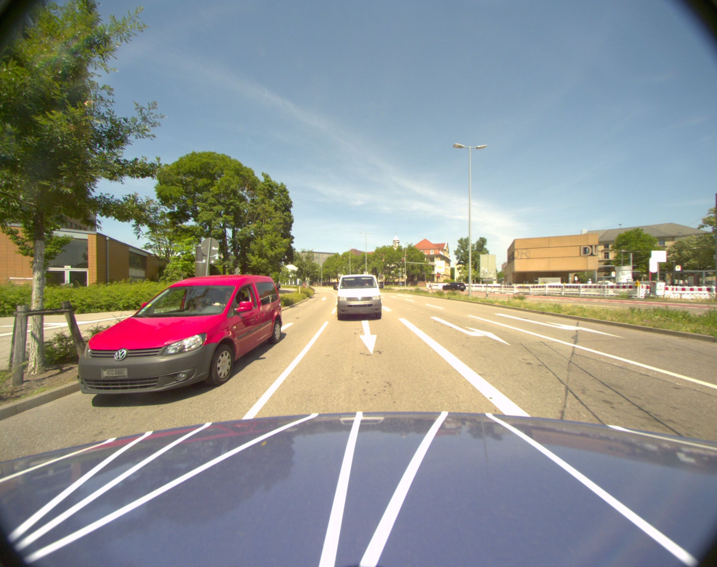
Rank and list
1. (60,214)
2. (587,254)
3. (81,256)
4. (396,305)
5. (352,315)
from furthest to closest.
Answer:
(587,254), (81,256), (396,305), (352,315), (60,214)

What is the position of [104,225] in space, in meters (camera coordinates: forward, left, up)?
(4.70, 4.77, 1.14)

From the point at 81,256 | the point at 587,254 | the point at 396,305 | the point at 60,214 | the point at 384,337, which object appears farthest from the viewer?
the point at 587,254

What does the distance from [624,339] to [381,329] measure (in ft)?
22.0

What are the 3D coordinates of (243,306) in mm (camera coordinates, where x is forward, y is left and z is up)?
(6219, 2885, -498)

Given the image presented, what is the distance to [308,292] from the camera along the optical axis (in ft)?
102

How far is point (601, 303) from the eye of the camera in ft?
58.5

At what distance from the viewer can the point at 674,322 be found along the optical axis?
7.71 meters

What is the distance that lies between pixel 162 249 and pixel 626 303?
7778cm

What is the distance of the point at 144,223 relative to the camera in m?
4.87

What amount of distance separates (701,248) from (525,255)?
65.7 metres

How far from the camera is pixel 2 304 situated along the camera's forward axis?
10.8m

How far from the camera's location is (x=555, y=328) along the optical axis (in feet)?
27.4

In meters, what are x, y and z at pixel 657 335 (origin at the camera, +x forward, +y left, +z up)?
(6.55, -7.75, -1.27)

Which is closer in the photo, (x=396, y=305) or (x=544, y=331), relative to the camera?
(x=544, y=331)

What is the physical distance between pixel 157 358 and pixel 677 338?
10.8 meters

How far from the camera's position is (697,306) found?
14962 millimetres

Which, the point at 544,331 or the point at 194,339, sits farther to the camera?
the point at 544,331

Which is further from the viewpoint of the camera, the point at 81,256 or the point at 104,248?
the point at 81,256

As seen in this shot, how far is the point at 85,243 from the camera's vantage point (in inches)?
747

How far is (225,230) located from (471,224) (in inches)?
1291

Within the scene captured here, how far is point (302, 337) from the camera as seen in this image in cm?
803

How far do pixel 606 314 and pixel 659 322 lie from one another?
3381 mm
